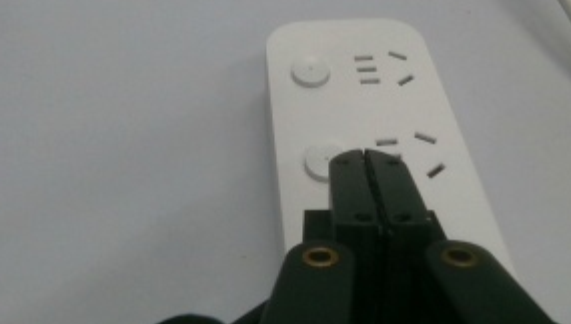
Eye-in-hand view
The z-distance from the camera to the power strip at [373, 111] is 6 inches.
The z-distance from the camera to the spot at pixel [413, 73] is 7 inches.
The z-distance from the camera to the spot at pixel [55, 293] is 6 inches.
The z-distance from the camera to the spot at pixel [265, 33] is 9 inches.
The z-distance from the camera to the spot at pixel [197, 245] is 6 inches.
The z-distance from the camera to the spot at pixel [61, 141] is 8 inches.
